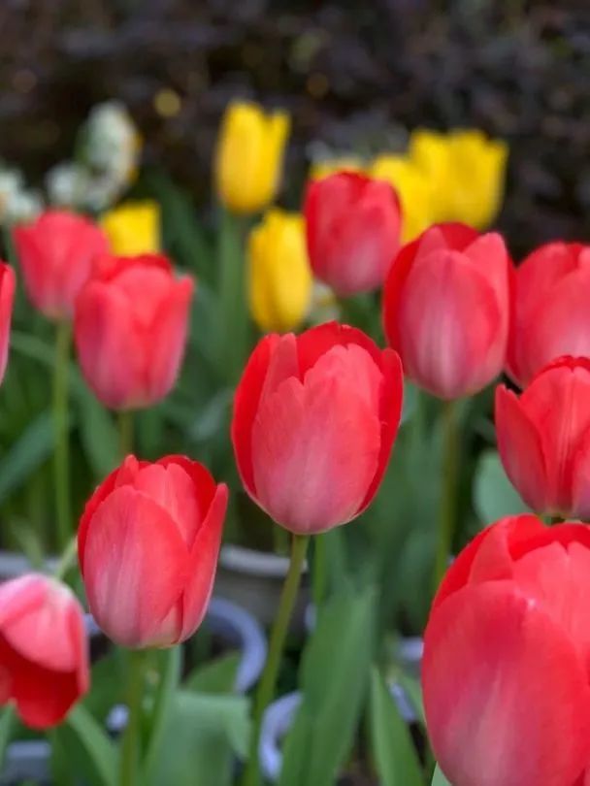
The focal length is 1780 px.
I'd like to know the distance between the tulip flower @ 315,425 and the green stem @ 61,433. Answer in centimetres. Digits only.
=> 33.5
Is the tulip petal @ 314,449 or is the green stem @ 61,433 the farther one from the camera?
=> green stem
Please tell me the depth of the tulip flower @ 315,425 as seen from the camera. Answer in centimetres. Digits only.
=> 51.2
